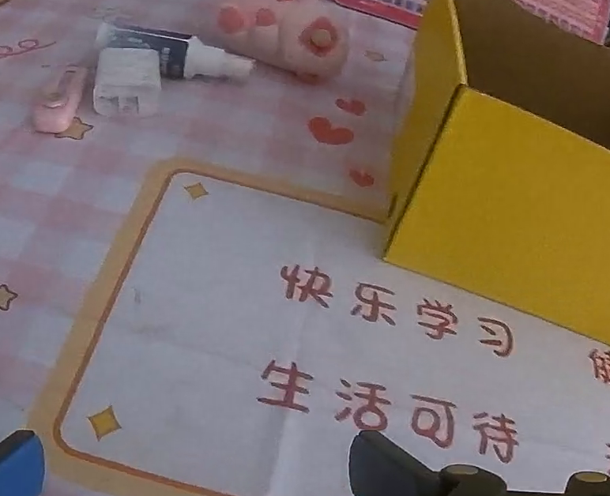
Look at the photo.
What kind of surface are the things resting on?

They are on a pink and white checked covering decorated with hearts, stars and Chinese writing.

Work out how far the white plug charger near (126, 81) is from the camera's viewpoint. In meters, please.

0.363

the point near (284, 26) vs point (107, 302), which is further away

point near (284, 26)

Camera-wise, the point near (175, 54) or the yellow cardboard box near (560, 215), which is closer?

yellow cardboard box

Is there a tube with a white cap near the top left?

Yes, a dark and white one

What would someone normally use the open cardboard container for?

Holding or storing things

